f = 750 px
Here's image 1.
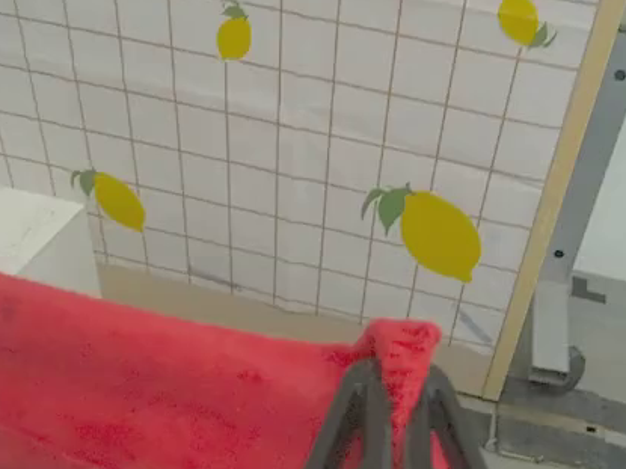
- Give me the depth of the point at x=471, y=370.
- 783 mm
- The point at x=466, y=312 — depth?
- 752 mm
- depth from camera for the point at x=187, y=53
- 688 mm
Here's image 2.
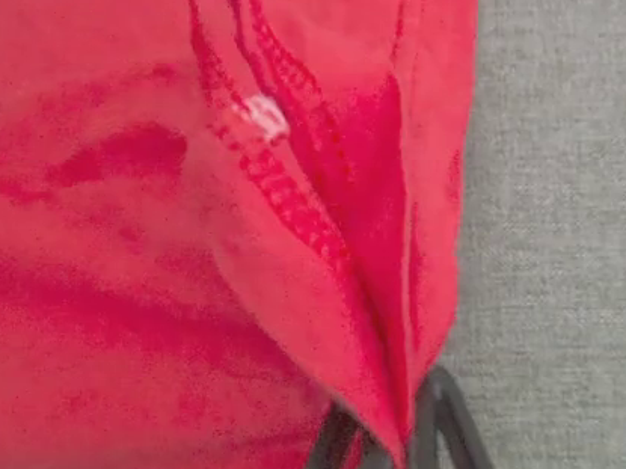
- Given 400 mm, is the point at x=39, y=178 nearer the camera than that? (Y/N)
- Y
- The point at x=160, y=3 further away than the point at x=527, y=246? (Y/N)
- Y
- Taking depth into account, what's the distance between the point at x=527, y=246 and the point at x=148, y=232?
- 79 mm
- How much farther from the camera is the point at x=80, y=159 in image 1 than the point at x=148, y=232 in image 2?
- 633 mm
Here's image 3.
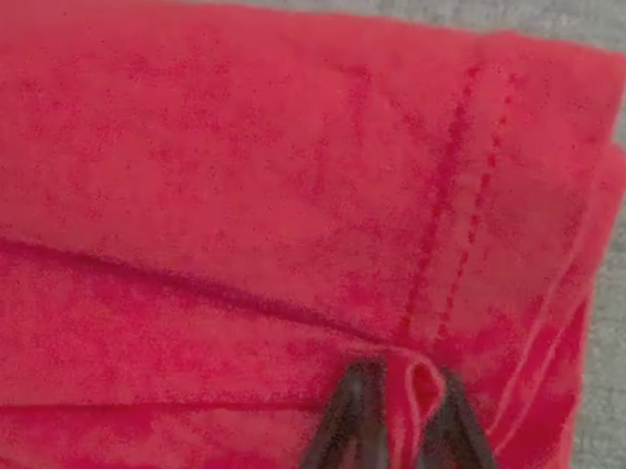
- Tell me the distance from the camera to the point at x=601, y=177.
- 93 mm
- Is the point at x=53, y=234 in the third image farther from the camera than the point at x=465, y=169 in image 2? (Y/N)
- N
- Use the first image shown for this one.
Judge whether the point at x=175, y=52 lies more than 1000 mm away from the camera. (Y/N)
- N
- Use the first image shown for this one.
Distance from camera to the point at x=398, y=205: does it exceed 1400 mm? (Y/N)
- N
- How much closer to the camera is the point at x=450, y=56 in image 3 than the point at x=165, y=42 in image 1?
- 593 mm
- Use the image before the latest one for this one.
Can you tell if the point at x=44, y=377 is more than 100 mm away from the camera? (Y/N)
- Y
